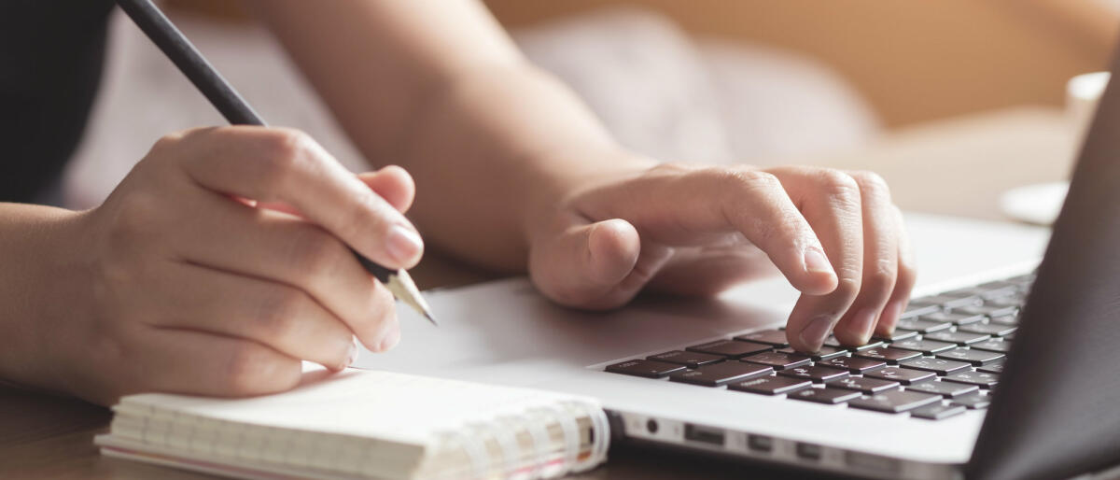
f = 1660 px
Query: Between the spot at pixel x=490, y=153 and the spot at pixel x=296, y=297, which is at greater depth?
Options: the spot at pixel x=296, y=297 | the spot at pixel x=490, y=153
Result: the spot at pixel x=490, y=153
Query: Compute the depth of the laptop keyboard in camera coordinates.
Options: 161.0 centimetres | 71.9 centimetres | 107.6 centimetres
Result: 71.9 centimetres
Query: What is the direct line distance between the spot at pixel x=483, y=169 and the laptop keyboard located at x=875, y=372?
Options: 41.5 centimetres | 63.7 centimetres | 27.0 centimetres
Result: 41.5 centimetres
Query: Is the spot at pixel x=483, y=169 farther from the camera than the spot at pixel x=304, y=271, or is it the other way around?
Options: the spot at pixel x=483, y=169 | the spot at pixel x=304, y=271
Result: the spot at pixel x=483, y=169
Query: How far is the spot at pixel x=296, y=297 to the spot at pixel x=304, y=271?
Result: 1.3 centimetres.
